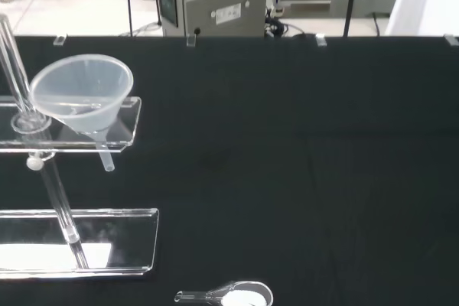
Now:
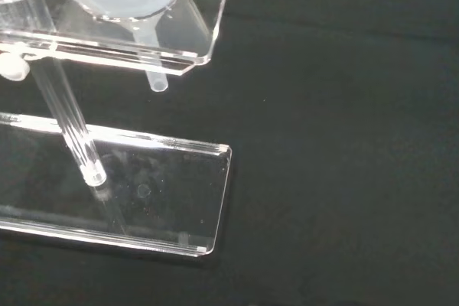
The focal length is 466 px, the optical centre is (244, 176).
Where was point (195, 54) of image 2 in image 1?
[125, 141]
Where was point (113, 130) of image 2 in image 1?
[80, 211]
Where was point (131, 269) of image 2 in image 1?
[100, 287]
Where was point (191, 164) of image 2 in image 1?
[133, 222]
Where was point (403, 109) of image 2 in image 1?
[264, 174]
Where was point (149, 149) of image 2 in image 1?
[105, 217]
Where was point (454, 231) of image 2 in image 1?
[298, 236]
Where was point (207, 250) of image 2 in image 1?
[148, 267]
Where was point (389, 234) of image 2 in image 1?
[260, 243]
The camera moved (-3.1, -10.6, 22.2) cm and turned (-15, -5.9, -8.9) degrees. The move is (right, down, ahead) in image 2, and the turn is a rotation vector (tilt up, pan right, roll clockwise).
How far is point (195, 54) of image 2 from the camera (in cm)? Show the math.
In image 1: (125, 141)
Lens distortion: small
Corrected for the turn = (125, 141) rotated by (15, 5.9, 8.9) degrees = (186, 0)
Shift in y = 0 - 54 = -54 px
Pixels from centre = 0 - 176 = -176 px
Depth = (focal length × move down - pixels from centre × move ahead) / shift = (466 × (-10.6) - (-176) × 22.2) / (-54) = (-4939.6 - (-3907.2)) / (-54) = -1032.4 / (-54) = 19.1 cm
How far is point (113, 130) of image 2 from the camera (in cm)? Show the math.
In image 1: (80, 211)
Lens distortion: small
Corrected for the turn = (80, 211) rotated by (15, 5.9, 8.9) degrees = (136, 67)
Shift in y = 67 - 130 = -63 px
Pixels from centre = 67 - 176 = -109 px
Depth = (focal length × move down - pixels from centre × move ahead) / shift = (466 × (-10.6) - (-109) × 22.2) / (-63) = (-4939.6 - (-2419.8)) / (-63) = -2519.8 / (-63) = 40.0 cm
